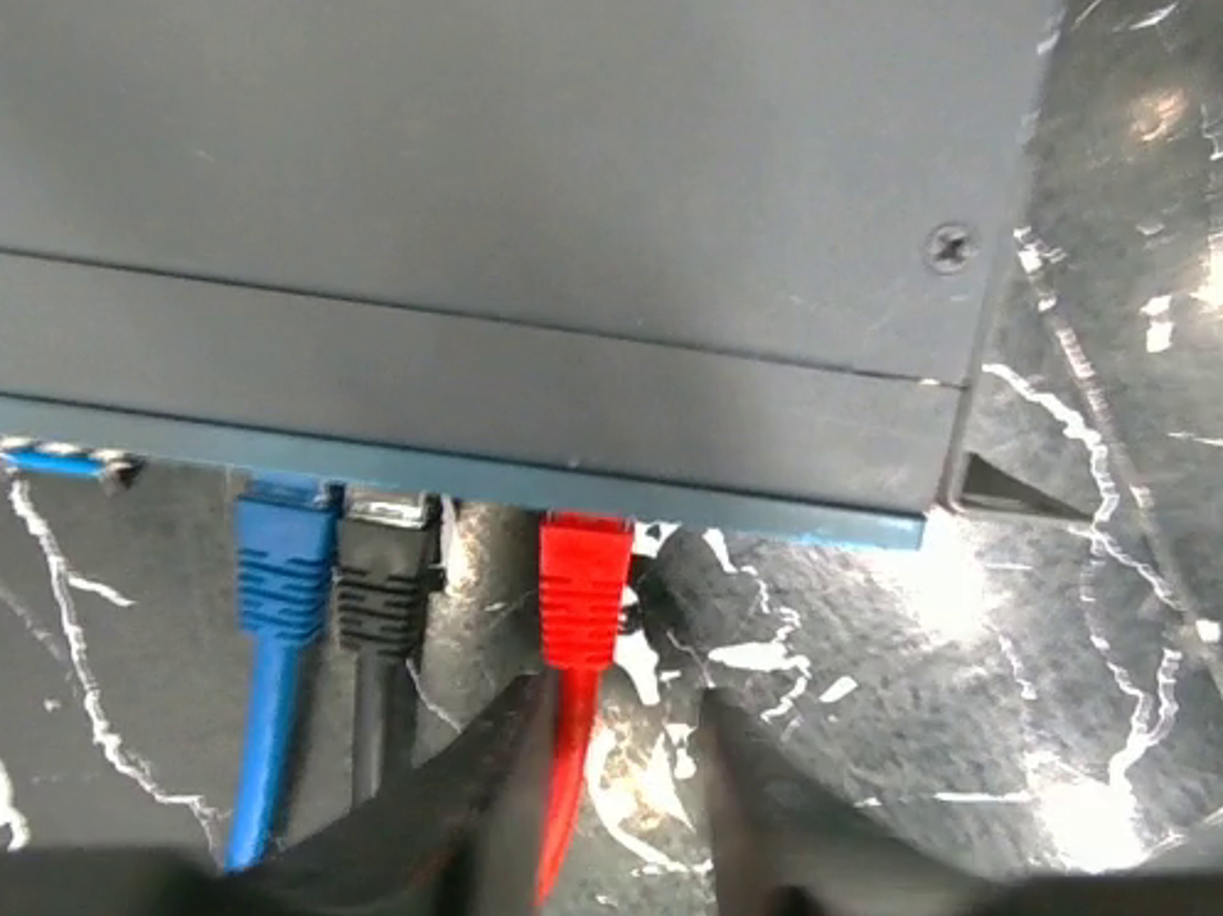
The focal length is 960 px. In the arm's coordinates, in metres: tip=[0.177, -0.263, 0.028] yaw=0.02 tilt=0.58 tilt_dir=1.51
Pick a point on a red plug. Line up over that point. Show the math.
Red plug: pixel (584, 552)
Spot straight below the gripper: (624, 665)
Error right in the image: about -0.006 m
Error up in the image: about 0.025 m
Image right, in the arm's axes = (cos(yaw), sin(yaw)) = (cos(0.02), sin(0.02)) = (1.000, 0.020)
Image up, in the arm's axes = (-sin(yaw), cos(yaw)) = (-0.020, 1.000)
Move = error right * image right + error up * image up = -0.006 * (1.000, 0.020) + 0.025 * (-0.020, 1.000) = (-0.007, 0.025) m
Goal = tip + move = (0.177, -0.263) + (-0.007, 0.025) = (0.170, -0.238) m
Distance to move = sqrt((-0.007)^2 + 0.025^2) = 0.026 m
Lined up before moving (within 0.02 m)? 0.026 >= 0.02, so no
